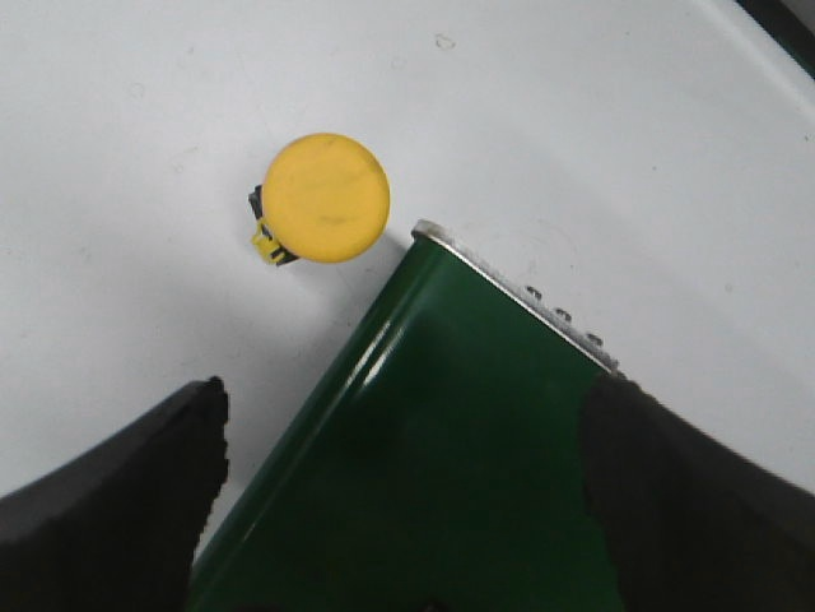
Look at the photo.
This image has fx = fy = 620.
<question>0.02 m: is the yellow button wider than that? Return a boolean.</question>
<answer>true</answer>
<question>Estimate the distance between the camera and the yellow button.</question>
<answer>around 0.185 m</answer>
